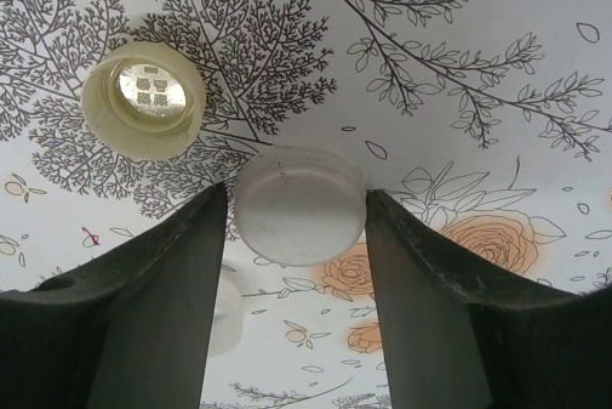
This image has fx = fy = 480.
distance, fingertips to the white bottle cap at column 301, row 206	0.9 cm.
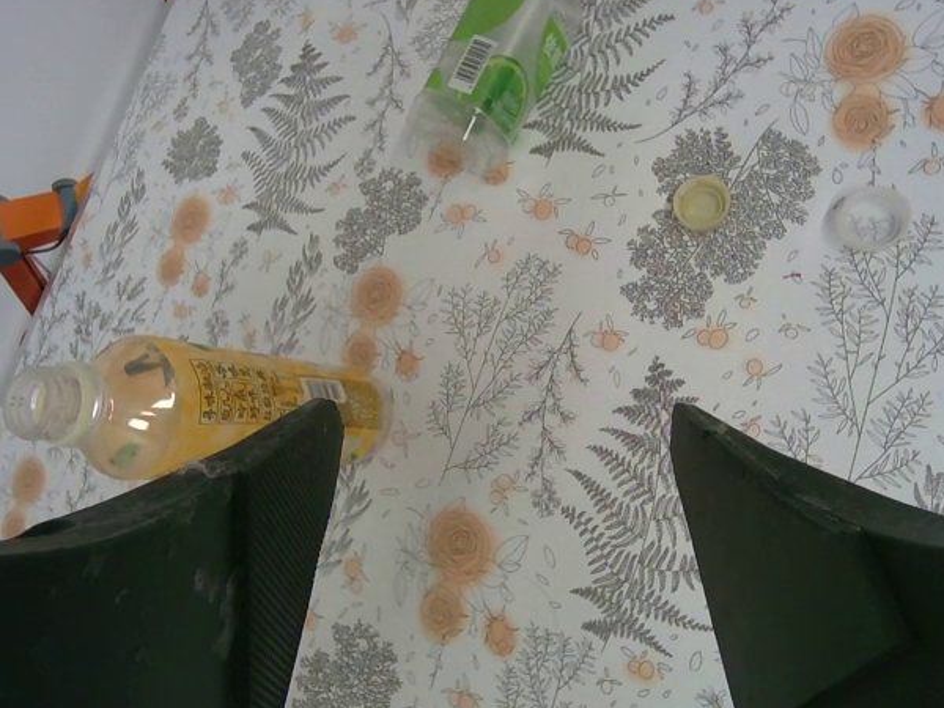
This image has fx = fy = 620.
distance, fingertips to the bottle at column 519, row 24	28.6 cm.
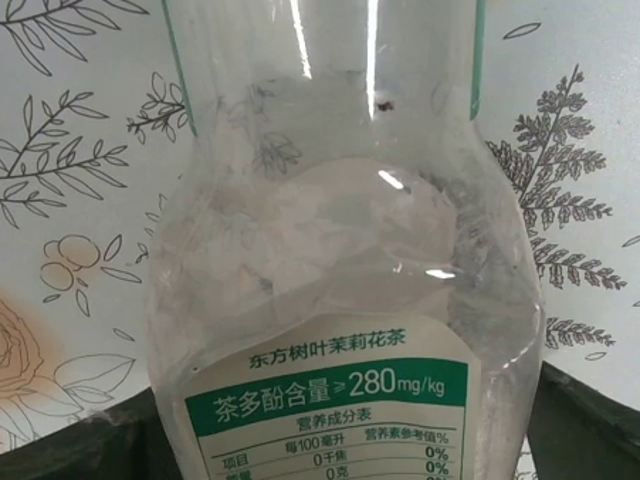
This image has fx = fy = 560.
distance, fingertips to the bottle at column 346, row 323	7.6 cm.
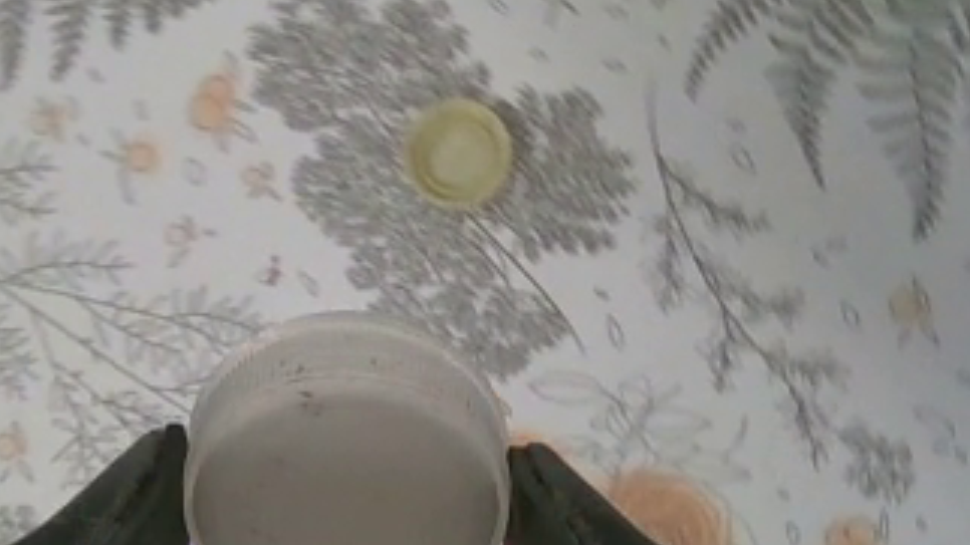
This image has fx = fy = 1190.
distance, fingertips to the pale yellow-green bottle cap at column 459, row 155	20.2 cm.
